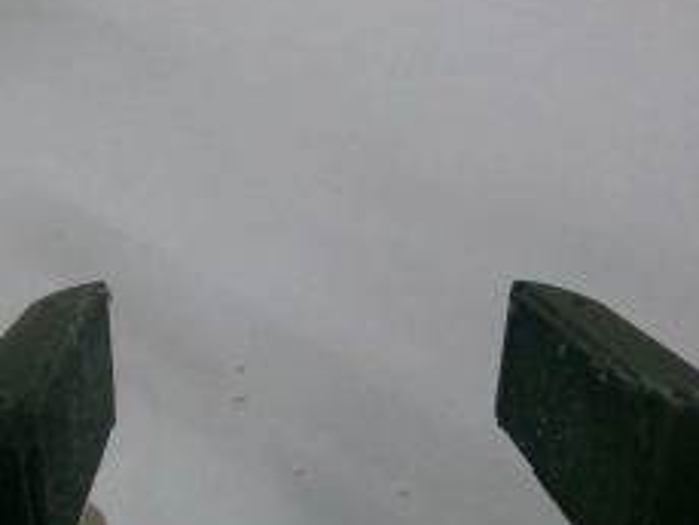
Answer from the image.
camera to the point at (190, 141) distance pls 245 millimetres.
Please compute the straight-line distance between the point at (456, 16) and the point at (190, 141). 117 millimetres.
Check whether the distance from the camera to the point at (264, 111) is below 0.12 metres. No.
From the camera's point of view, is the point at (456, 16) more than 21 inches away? No.
